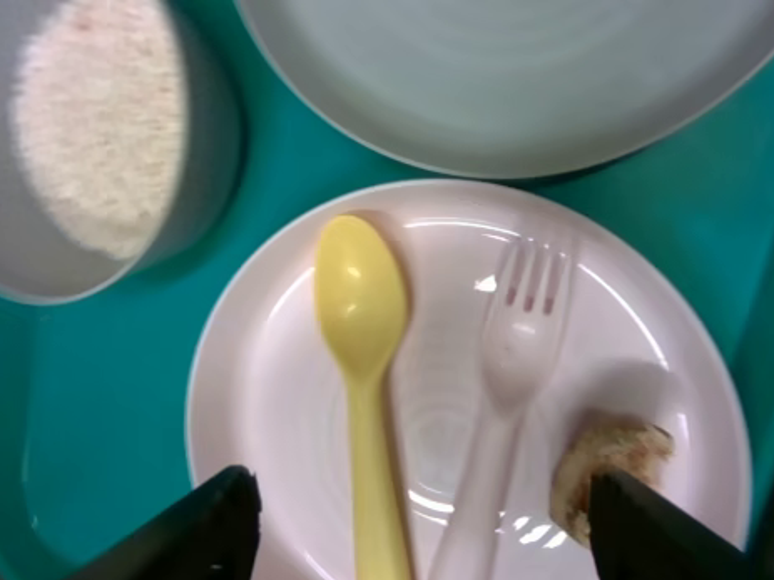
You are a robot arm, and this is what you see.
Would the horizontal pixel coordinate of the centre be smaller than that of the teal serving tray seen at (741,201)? Yes.
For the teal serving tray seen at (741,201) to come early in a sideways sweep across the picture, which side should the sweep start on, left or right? Right.
